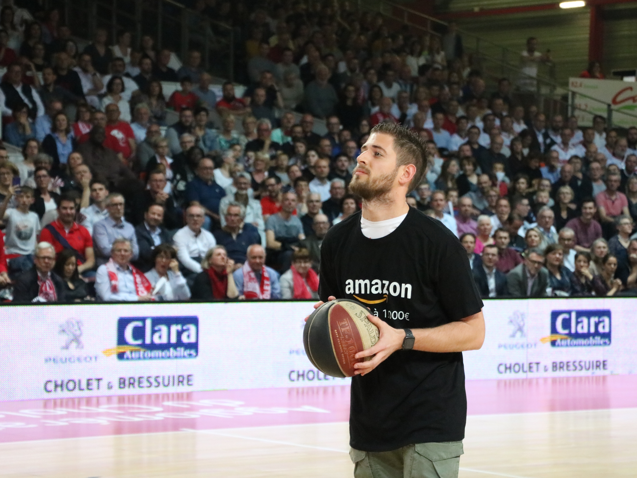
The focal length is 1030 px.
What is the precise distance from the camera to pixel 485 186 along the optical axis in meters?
16.0

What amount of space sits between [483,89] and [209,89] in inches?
255

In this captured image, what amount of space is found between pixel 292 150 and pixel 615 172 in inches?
221

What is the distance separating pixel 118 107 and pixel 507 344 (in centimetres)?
606

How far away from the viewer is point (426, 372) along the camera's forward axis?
3.79m

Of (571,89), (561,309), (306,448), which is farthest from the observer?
(571,89)

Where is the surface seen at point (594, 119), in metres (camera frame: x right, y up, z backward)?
(5.48, 2.36, -20.43)

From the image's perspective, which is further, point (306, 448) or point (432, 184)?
point (432, 184)

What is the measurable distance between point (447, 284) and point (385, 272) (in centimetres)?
23

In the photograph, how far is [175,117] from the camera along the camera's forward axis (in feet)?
51.5

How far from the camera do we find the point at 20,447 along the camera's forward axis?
8147 mm

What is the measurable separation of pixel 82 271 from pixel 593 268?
7.35m

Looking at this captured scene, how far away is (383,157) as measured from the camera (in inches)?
149

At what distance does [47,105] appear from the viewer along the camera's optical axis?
545 inches

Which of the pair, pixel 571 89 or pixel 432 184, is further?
pixel 571 89

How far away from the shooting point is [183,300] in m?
11.5

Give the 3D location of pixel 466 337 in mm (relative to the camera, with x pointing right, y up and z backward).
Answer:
(537, -355, -3734)

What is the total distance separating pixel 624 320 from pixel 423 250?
34.9 feet

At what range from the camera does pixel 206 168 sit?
1353 cm

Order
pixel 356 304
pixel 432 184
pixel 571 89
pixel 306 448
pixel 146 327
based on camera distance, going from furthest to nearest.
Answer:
pixel 571 89
pixel 432 184
pixel 146 327
pixel 306 448
pixel 356 304

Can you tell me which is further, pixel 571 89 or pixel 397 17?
pixel 397 17

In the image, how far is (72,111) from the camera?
1413cm

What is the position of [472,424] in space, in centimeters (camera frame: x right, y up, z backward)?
(142, -171, -952)
